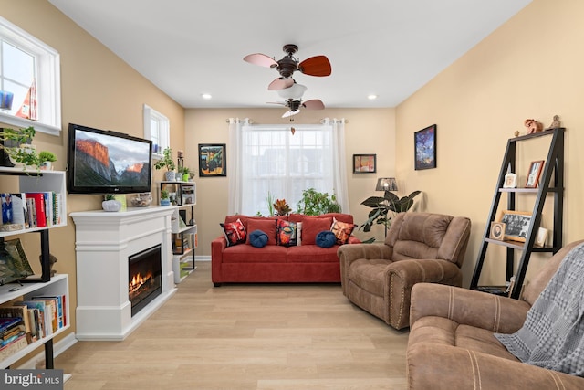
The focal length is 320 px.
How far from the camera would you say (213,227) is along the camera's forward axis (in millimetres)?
5711

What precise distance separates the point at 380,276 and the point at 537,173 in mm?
1497

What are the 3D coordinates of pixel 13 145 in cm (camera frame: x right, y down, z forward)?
(-162, -29, 186)

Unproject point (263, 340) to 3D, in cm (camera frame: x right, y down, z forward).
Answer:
(-24, 122, 270)

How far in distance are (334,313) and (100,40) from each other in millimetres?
3528

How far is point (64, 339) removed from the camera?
8.50 feet

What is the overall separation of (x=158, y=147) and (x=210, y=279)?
2.00 m

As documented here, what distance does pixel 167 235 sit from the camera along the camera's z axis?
12.8 ft

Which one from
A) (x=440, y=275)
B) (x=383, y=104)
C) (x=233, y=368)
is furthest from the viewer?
(x=383, y=104)

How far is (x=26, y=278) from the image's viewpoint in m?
2.04

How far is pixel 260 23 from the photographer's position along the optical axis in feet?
8.93

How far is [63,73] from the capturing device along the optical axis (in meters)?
2.62

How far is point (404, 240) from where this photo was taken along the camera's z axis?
3.73 m

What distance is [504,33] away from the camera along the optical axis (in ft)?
9.25

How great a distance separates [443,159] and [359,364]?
2.77m

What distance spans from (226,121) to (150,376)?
14.2 feet

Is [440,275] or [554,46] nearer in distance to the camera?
[554,46]

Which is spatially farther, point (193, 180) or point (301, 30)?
point (193, 180)

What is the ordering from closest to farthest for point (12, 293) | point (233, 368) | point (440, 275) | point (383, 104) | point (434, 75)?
point (12, 293)
point (233, 368)
point (440, 275)
point (434, 75)
point (383, 104)

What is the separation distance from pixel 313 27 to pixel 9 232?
263cm

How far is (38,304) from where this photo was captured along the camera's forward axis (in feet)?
6.58

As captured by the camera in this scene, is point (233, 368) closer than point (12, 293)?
No

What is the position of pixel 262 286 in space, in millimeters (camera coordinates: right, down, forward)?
(-391, 1203, 4211)
